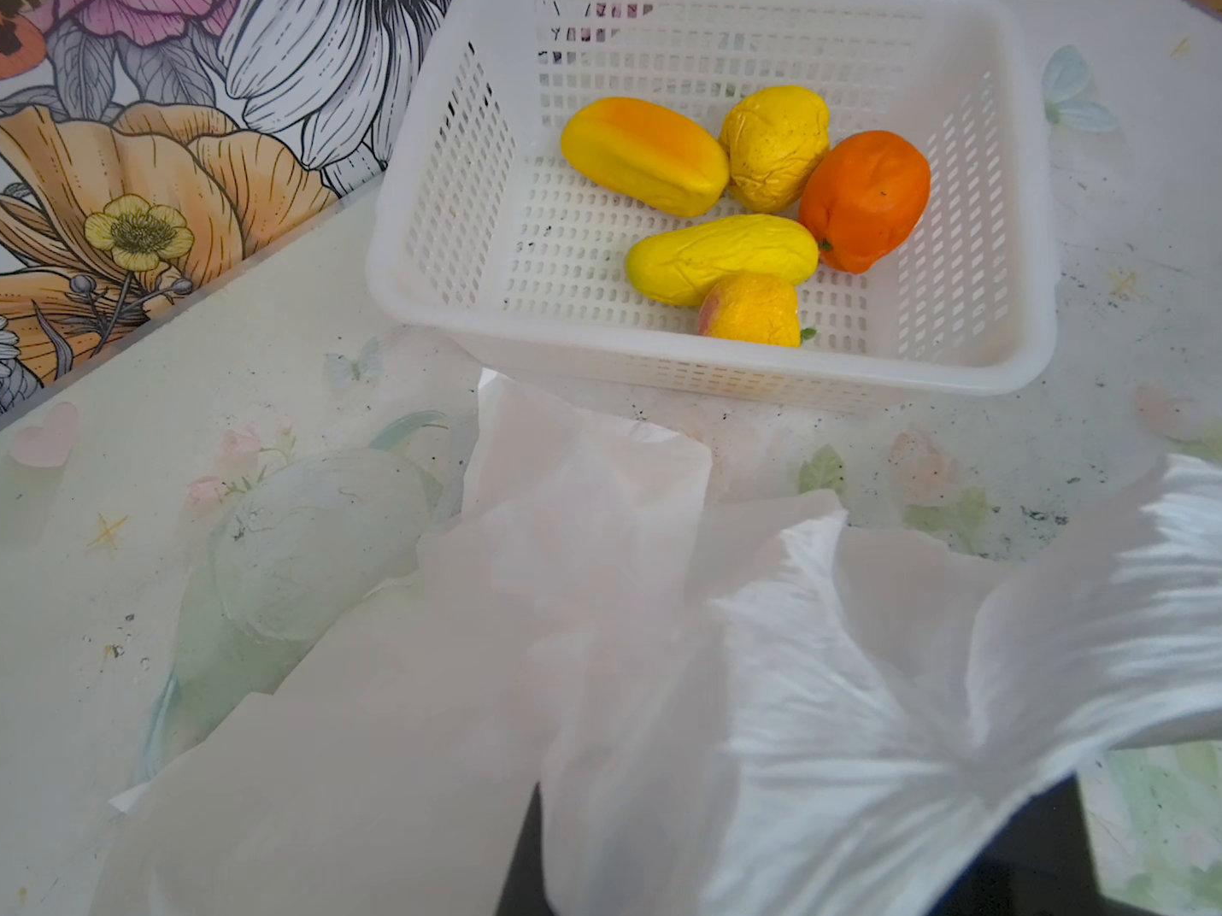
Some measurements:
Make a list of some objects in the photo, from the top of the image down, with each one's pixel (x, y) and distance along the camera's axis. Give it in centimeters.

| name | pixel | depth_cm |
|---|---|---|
| yellow toy fruit | [774, 138] | 37.5 |
| yellow toy fruit | [655, 155] | 40.0 |
| orange toy fruit | [867, 196] | 35.1 |
| yellow toy fruit | [680, 267] | 37.7 |
| yellow toy fruit | [751, 308] | 33.7 |

